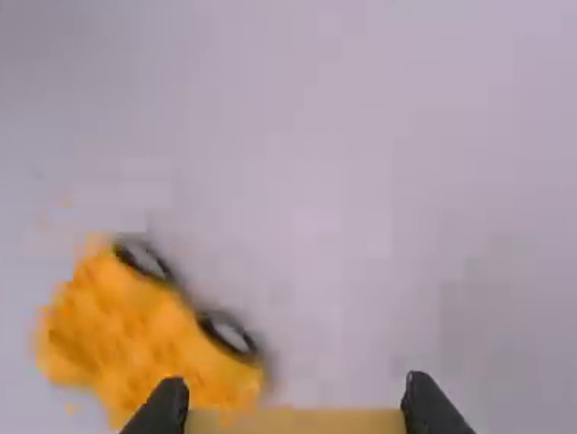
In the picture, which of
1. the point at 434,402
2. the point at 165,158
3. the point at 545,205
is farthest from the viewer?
the point at 165,158

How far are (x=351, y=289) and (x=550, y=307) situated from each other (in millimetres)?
74

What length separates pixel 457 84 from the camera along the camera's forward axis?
23.4 centimetres

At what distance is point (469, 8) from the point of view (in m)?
0.235

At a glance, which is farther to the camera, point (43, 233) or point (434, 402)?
point (43, 233)

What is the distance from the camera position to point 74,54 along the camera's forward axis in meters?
0.286

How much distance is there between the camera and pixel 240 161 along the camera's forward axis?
257 mm

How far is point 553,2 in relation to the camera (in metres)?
0.226

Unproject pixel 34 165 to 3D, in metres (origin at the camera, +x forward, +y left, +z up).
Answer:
(0.287, 0.122, 0.025)

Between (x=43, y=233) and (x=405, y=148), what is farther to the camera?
(x=43, y=233)

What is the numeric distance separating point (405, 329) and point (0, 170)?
0.206m

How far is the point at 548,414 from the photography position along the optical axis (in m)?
0.217

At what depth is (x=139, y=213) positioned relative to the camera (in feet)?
0.883

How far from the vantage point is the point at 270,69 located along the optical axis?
0.257 m

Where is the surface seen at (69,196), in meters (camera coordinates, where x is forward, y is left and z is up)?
(0.280, 0.102, 0.010)

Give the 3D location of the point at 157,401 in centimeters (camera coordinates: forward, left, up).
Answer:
(8.4, 1.8, -2.5)

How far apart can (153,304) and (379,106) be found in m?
0.121

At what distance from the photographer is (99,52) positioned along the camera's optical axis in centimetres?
28.2

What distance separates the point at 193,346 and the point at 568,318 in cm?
13.8

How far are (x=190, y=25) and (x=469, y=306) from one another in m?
0.171

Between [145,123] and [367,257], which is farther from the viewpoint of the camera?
[145,123]

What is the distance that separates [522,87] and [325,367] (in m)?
0.133

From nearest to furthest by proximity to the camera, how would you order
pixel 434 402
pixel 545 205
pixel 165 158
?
1. pixel 434 402
2. pixel 545 205
3. pixel 165 158
